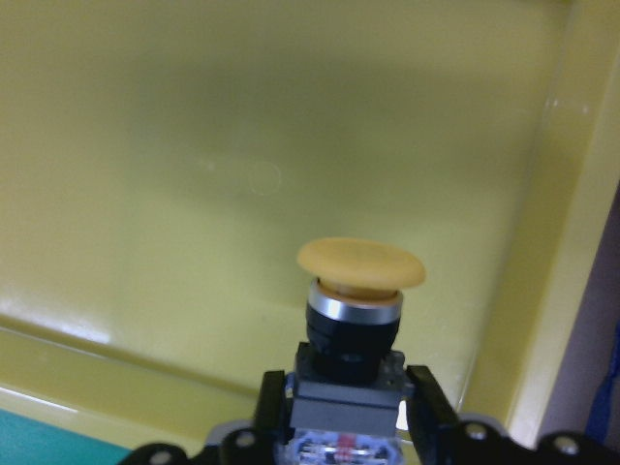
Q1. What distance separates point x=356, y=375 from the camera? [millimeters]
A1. It's 135 millimeters away.

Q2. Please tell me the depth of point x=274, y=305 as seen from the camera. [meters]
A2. The depth is 0.217 meters.

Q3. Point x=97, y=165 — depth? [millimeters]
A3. Depth: 219 millimeters.

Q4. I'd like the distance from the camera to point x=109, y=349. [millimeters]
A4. 231 millimeters, roughly.

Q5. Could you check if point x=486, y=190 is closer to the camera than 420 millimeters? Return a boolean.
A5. True

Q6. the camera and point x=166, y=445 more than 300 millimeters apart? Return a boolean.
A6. False

